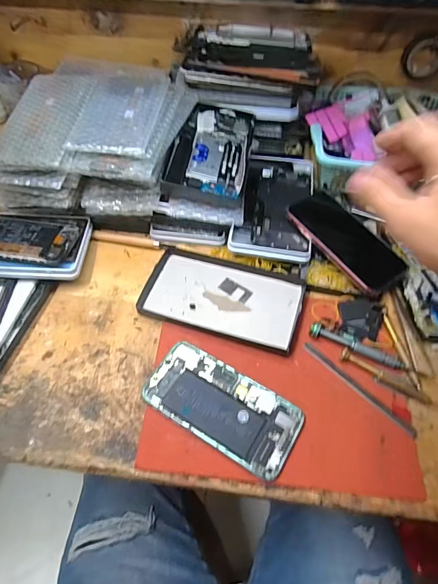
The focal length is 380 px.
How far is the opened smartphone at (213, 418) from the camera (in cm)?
37.5
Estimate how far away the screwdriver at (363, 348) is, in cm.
40.9
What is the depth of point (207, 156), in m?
0.49
